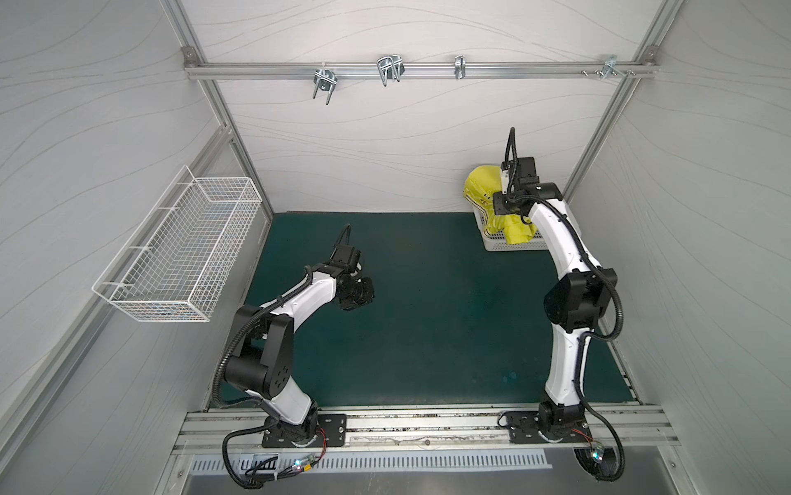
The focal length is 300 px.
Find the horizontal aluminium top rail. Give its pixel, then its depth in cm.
(378, 71), 68.5 cm
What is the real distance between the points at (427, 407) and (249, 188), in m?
0.740
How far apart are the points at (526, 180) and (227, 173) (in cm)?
90.5
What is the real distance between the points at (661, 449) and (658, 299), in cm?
36.0
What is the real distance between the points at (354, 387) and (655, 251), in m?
0.880
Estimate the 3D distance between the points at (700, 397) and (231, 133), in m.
1.422
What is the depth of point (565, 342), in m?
0.602
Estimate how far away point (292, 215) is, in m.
1.253
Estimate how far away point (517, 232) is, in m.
0.878
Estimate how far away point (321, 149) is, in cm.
103.2
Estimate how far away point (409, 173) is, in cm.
113.4
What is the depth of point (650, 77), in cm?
80.6
